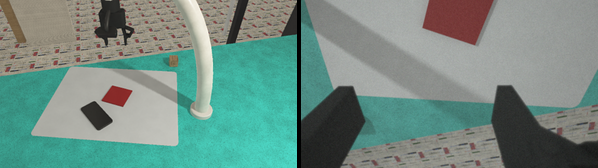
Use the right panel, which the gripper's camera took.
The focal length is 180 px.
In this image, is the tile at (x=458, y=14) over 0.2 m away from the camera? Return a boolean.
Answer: True
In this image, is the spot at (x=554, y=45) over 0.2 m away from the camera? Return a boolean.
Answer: True
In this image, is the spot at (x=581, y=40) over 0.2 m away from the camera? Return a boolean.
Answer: True
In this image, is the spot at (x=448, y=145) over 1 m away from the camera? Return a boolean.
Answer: True
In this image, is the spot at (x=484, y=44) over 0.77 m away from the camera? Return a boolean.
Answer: False
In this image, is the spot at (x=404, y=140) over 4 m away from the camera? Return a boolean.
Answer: False
